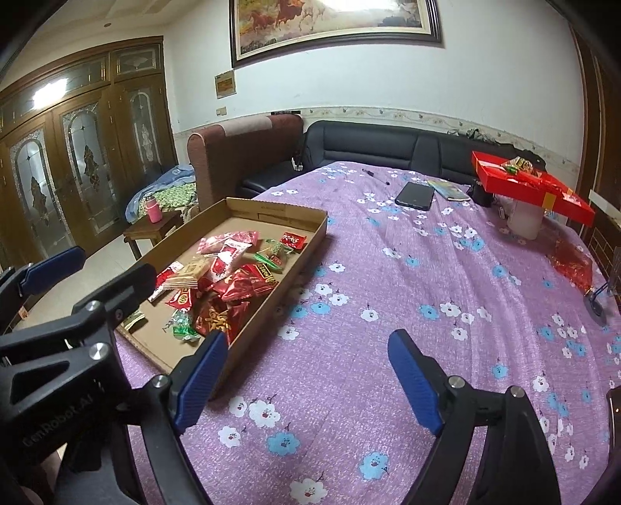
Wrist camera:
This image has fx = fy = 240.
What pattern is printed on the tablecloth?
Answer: White and blue flowers
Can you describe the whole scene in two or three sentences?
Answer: A large table with a floral cloth stands in a room with a black sofa, a framed picture on the wall and wooden doors with glass panels. On the table are an open cardboard box of wrapped snacks, a dark phone and a red container on a pale support. Black gripper jaws with blue pads reach in from the near edge of the view.
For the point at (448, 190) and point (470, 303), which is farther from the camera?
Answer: point at (448, 190)
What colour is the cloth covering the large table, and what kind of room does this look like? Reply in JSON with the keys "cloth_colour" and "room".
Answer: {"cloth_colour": "purple", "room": "living room"}
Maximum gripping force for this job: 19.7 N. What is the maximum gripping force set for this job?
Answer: The maximum gripping force is 19.7 N.
